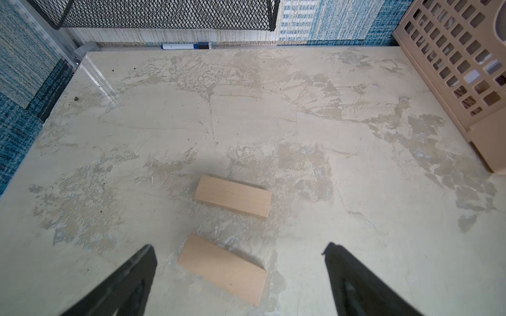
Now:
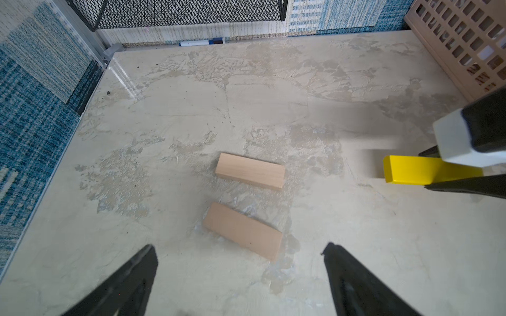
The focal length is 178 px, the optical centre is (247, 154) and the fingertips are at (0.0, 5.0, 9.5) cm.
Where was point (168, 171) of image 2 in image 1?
[141, 194]
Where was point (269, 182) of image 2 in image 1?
[253, 210]
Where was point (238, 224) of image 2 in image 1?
[218, 259]
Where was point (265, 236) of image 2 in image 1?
[248, 275]
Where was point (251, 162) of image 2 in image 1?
[235, 186]
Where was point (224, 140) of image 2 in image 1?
[206, 159]
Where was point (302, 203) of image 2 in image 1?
[289, 233]
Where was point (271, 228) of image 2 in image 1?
[255, 264]
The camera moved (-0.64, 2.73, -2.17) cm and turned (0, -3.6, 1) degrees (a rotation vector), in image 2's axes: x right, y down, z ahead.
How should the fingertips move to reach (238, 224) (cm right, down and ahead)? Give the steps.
Match in image 1: (218, 259)
Lens distortion: small
Without the rotation = (218, 259) rotated by (0, 3.6, -1) degrees = (231, 259)
Parallax in y = 259 − 224 = 35 px
Pixels from centre = 259 − 154 = 105 px
Depth = (focal length × move down − pixels from centre × move ahead) / parallax = (178 × 2.73 − 105 × (-2.17)) / 35 = (485.94 − (-227.85)) / 35 = 713.79 / 35 = 20.4 cm
Right of the camera ≈ -1.0 cm
Down from the camera ≈ 7.6 cm
From the fingertips = (right, down, depth) − fingertips = (-1.0, 7.6, 20.4) − (0.0, 5.0, 9.5) = (-1.0, 2.6, 10.9) cm
Is that point where the fingertips would close? no
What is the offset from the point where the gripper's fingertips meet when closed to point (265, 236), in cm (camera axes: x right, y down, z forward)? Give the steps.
Match in image 1: (248, 275)
Lens distortion: small
Without the rotation = (248, 275) rotated by (0, 3.6, -1) degrees = (261, 275)
Parallax in y = 275 − 236 = 39 px
Pixels from centre = 275 − 154 = 121 px
Depth = (focal length × move down − pixels from centre × move ahead) / parallax = (178 × 2.73 − 121 × (-2.17)) / 39 = (485.94 − (-262.57)) / 39 = 748.51 / 39 = 19.2 cm
Right of the camera ≈ 2.0 cm
Down from the camera ≈ 8.4 cm
From the fingertips = (right, down, depth) − fingertips = (2.0, 8.4, 19.2) − (0.0, 5.0, 9.5) = (2.0, 3.4, 9.7) cm
Is that point where the fingertips would close? no
